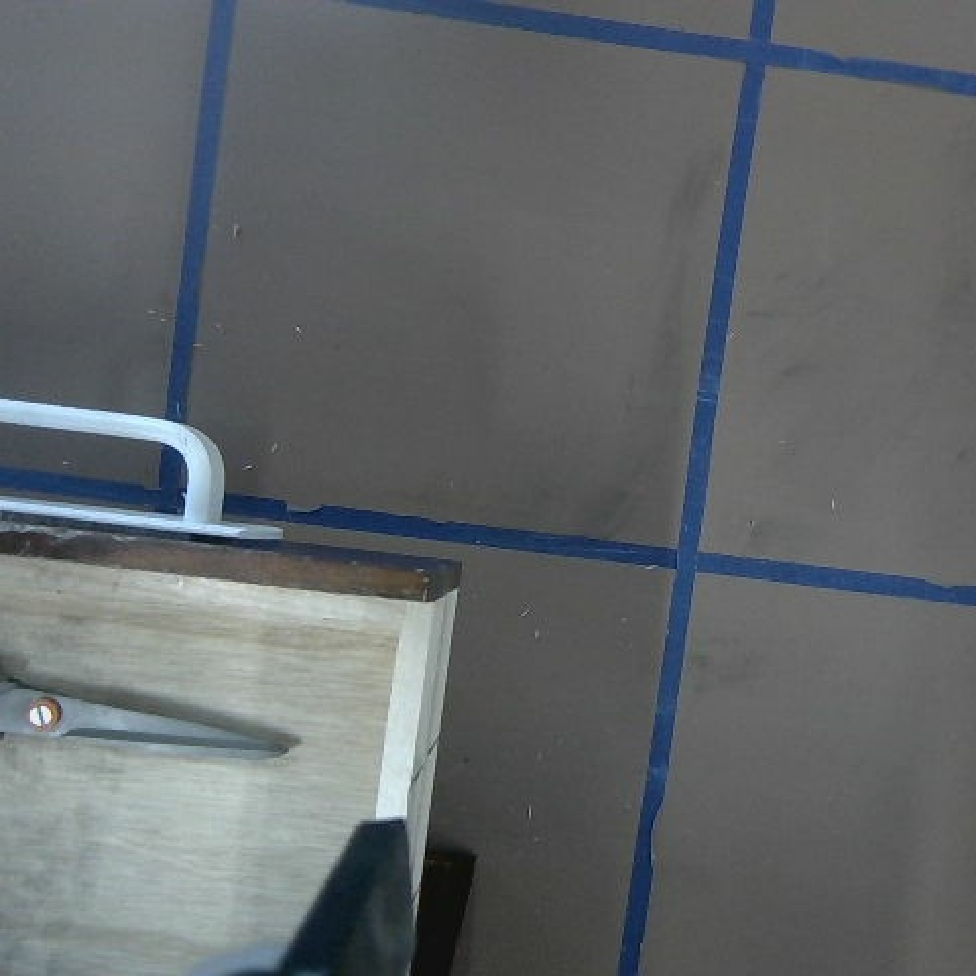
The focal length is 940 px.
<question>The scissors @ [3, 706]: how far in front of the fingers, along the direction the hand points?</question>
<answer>approximately 15.1 centimetres</answer>
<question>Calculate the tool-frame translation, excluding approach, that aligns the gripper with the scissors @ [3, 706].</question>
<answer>left by 22.1 centimetres, then down by 3.1 centimetres</answer>
